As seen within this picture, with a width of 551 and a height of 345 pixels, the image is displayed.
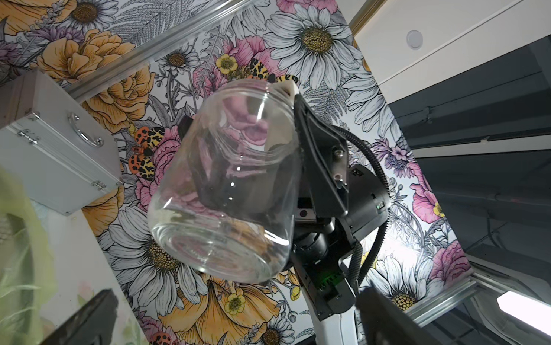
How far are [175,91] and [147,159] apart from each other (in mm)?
211

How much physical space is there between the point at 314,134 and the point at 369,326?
0.380 ft

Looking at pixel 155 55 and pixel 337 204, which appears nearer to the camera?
pixel 337 204

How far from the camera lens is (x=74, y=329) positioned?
67 mm

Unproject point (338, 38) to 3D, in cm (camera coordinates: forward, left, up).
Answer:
(80.6, -19.1, 39.4)

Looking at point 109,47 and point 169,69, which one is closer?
point 109,47

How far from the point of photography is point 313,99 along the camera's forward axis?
793mm

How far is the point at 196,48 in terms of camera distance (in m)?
0.73

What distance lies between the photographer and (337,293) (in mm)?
309

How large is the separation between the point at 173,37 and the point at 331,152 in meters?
0.70

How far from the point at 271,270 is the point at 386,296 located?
83.2 centimetres

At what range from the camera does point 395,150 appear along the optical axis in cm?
83.8

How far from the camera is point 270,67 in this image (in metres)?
0.77

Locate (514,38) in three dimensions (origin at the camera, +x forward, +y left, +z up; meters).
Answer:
(1.478, -1.238, 0.660)

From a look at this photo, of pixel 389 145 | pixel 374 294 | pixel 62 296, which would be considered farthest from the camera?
pixel 389 145

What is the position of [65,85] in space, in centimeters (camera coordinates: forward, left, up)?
(63.9, 60.9, 23.6)

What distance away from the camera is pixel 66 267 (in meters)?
0.50

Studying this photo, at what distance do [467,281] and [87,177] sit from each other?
108.4 cm

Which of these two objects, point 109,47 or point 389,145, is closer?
point 109,47

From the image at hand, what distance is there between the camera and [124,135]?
697mm

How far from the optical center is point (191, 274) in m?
0.73

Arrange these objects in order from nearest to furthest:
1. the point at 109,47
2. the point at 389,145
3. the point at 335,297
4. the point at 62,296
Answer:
the point at 335,297 < the point at 62,296 < the point at 109,47 < the point at 389,145

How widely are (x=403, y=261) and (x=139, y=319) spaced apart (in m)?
0.81
